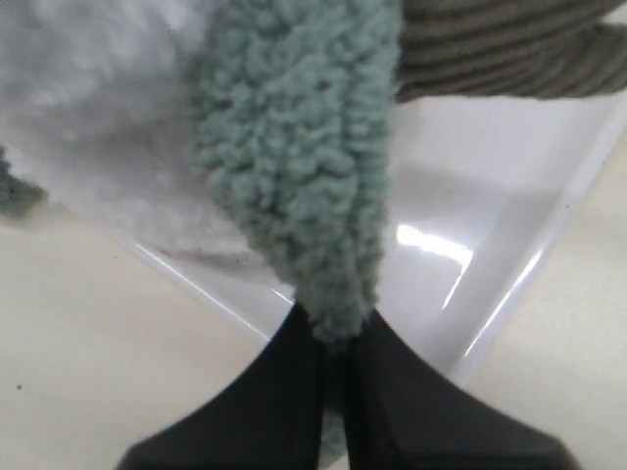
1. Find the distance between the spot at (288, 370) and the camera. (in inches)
Maybe 3.2 in.
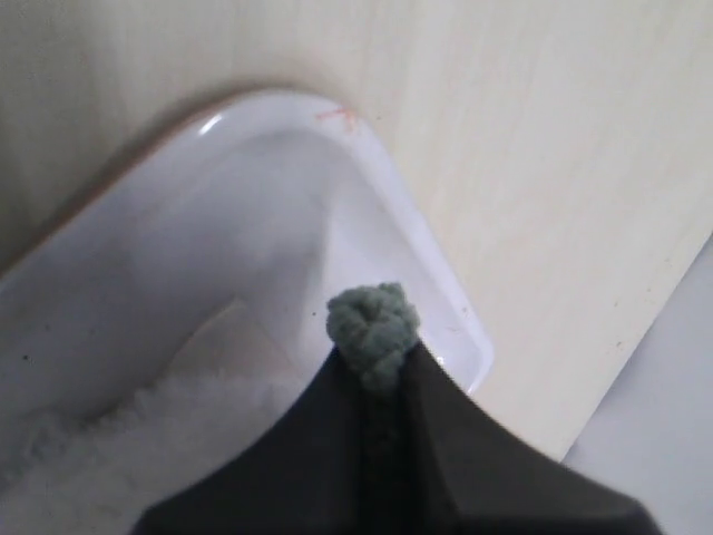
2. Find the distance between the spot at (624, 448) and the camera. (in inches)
Maybe 18.9 in.
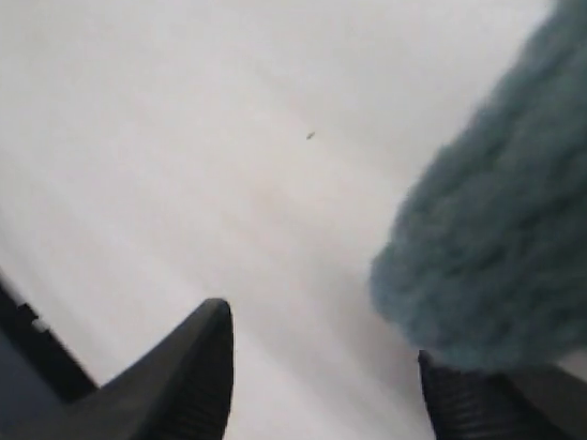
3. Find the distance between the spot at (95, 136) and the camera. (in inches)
Maybe 9.6 in.
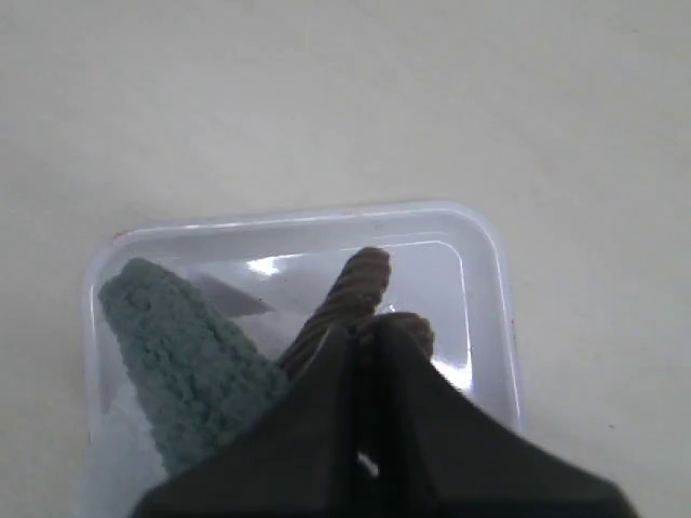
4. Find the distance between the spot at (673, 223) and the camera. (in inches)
Maybe 10.7 in.
